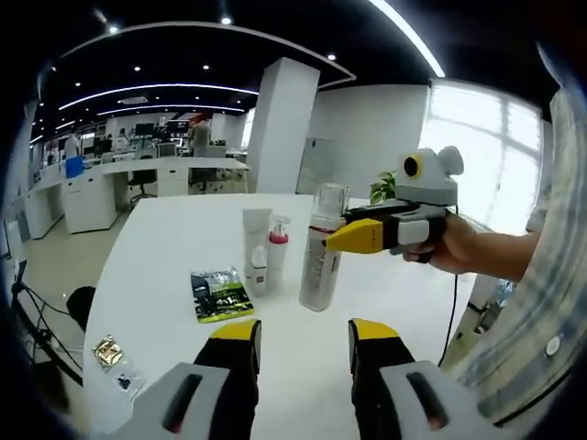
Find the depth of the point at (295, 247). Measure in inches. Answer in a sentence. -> The camera is 25.0 inches from the point at (295, 247).
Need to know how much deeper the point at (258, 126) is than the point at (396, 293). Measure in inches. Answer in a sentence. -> The point at (258, 126) is farther by 83.1 inches.
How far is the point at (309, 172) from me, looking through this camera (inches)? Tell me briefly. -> 144.2 inches.
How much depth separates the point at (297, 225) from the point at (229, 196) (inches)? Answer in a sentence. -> The point at (229, 196) is 8.1 inches farther back.
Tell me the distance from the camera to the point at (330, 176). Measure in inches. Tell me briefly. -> About 129.6 inches.
